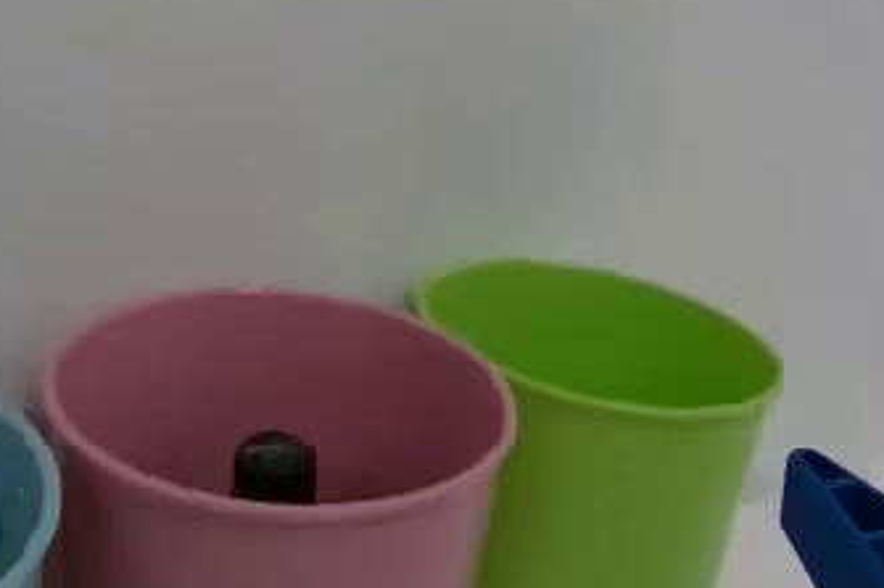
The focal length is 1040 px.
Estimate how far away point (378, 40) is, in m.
0.445
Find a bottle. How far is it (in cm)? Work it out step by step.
Position in the image: (273, 465)
Edge pixels: (236, 466), (315, 466)
Apparent size = 315 - 236 = 79 px
Physical size ≈ 2.9 cm
Depth = focal length * physical size / apparent size = 1040 * 2.9 / 79 = 38.2 cm
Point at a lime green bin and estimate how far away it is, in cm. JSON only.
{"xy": [621, 489], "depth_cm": 39.9}
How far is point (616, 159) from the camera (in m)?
0.556
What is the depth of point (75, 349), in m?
0.372
